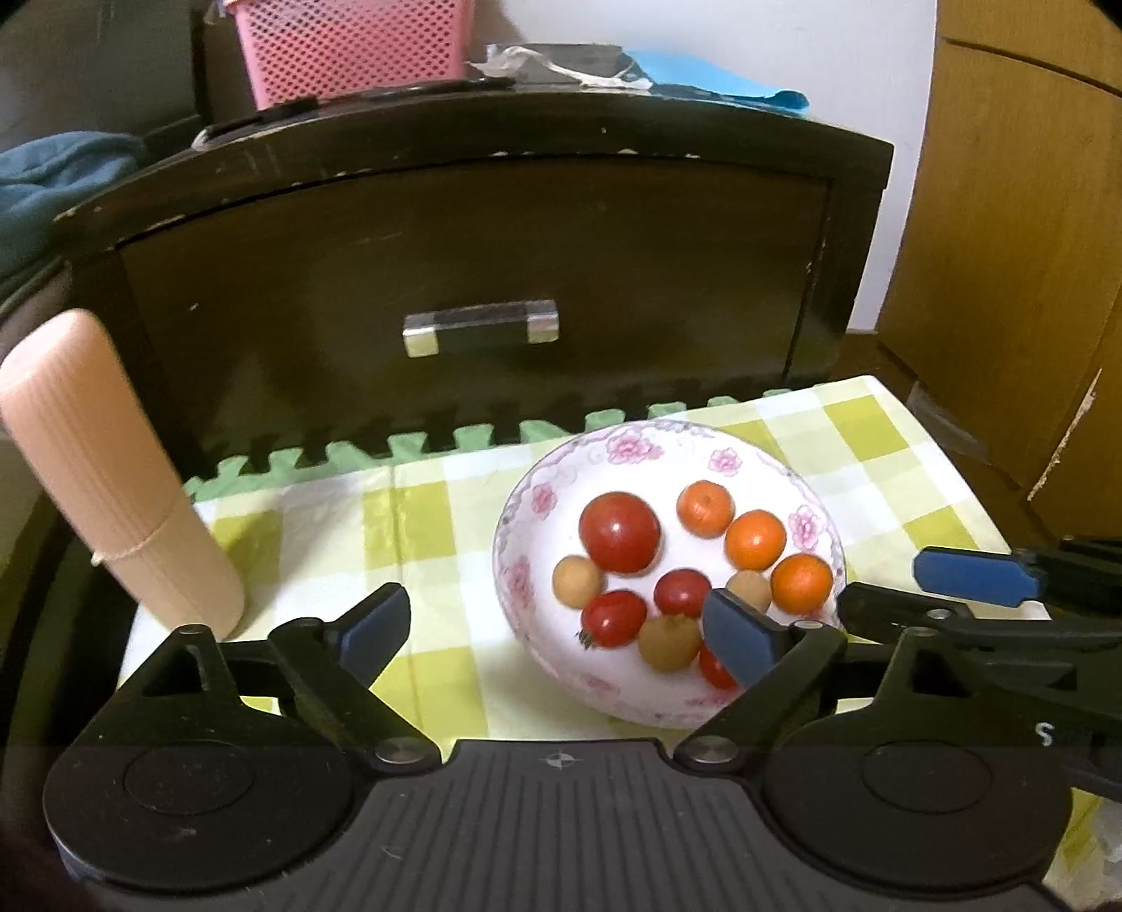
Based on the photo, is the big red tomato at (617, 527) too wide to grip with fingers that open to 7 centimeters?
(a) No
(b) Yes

a

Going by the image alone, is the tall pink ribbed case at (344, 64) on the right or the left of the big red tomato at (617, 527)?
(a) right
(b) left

b

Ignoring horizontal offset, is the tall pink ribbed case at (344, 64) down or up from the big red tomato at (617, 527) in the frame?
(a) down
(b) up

b

